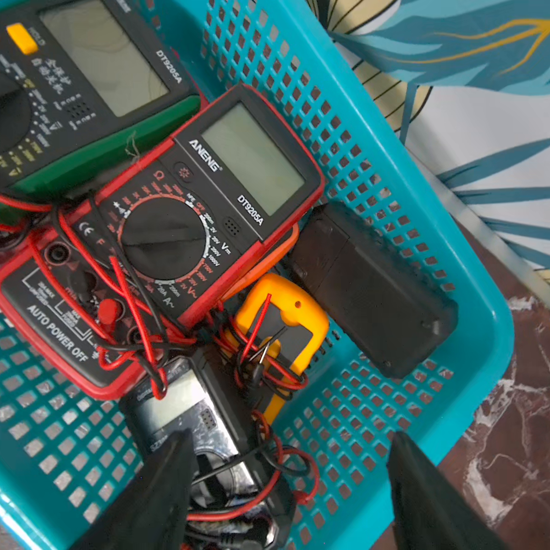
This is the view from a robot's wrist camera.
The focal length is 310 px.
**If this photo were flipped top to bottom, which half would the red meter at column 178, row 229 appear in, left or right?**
Left.

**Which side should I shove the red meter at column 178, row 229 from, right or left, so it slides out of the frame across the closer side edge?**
Right.

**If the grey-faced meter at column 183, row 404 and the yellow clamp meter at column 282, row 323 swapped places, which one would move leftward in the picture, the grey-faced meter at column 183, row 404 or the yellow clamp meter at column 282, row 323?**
The yellow clamp meter.

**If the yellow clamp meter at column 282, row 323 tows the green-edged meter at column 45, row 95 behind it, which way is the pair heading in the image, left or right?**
Right.

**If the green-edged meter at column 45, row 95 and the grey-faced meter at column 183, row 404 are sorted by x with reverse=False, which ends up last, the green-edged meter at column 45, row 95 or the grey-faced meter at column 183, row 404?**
The grey-faced meter.

